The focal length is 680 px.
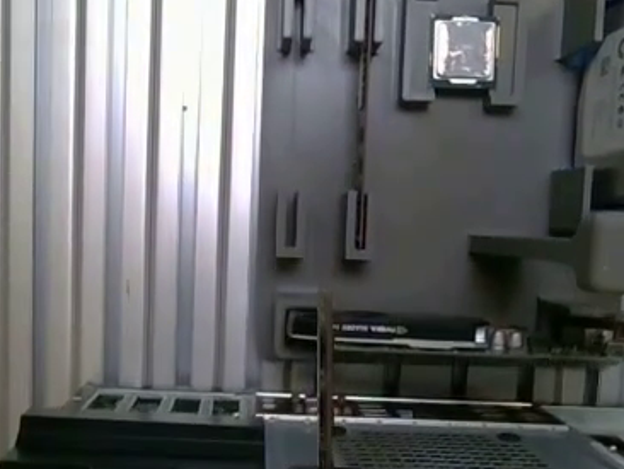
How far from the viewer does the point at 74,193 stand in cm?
36.5

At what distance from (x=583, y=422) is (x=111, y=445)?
0.273 metres

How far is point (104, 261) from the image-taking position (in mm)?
367

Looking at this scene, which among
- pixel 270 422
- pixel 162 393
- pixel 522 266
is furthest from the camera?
pixel 522 266

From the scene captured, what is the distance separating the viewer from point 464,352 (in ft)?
0.987

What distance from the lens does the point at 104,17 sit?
367 millimetres

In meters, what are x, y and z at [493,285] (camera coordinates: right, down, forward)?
(0.100, 0.029, 0.378)

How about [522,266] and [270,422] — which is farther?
[522,266]

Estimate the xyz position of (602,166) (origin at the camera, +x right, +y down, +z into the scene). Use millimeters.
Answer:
(145, -33, 348)

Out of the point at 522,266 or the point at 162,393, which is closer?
the point at 162,393

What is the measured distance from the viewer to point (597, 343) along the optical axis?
318mm

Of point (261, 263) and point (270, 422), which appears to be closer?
point (270, 422)

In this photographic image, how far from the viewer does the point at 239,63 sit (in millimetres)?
373

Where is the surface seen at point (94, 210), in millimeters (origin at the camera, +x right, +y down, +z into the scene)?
(-119, -13, 366)

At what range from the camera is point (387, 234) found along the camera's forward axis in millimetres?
371

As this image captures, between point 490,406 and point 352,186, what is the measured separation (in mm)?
143

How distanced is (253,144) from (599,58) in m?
0.182

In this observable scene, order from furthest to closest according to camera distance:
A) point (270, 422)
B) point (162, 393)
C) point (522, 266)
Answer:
point (522, 266) → point (162, 393) → point (270, 422)

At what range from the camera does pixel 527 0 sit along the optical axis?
376 millimetres

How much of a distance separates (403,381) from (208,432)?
0.562 ft

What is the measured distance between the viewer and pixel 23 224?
1.189 feet

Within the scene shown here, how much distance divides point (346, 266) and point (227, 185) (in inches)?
3.12

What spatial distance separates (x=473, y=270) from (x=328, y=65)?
0.135 metres
